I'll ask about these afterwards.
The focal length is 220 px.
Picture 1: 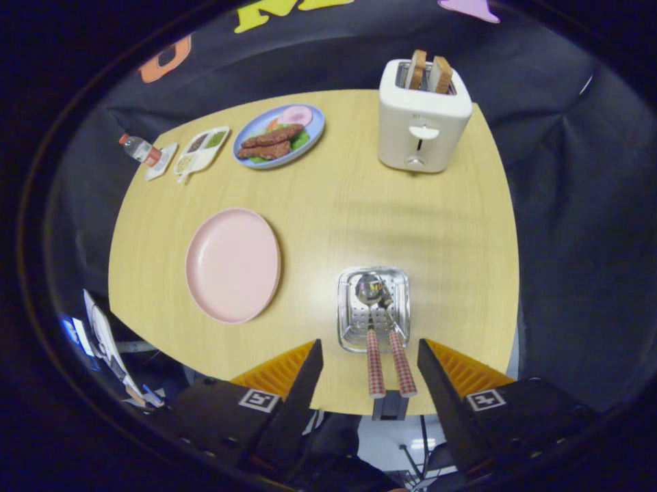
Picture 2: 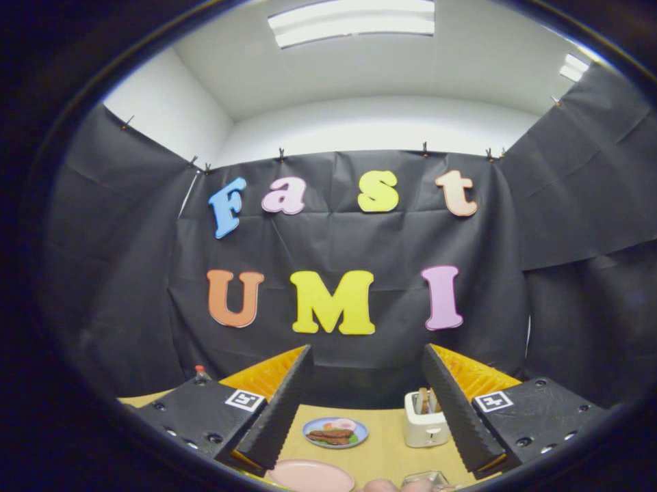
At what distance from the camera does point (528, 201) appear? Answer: 607 mm, roughly.
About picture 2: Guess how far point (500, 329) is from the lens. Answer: Approximately 614 mm.
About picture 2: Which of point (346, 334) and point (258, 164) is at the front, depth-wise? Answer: Point (346, 334) is in front.
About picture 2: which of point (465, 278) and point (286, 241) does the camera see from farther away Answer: It would be point (286, 241).
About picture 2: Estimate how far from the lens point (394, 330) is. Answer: I'd estimate 767 mm.
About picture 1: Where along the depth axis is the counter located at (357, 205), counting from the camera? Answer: 354 mm.
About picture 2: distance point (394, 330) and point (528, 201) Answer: I get 838 mm.
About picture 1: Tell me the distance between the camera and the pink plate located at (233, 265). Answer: It's roughly 366 mm from the lens.
